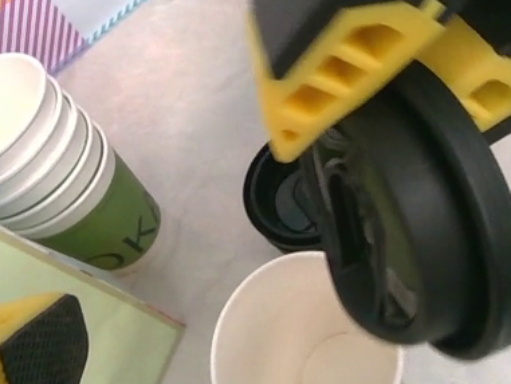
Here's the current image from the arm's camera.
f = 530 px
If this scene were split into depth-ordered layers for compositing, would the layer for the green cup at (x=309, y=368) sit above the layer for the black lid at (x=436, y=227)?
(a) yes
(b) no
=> b
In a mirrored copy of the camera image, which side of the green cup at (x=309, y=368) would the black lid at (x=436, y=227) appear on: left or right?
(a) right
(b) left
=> b
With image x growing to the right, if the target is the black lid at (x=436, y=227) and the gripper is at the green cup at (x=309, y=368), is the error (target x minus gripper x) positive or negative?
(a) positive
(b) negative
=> a
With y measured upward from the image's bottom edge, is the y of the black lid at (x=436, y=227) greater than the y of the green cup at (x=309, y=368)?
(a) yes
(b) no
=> a
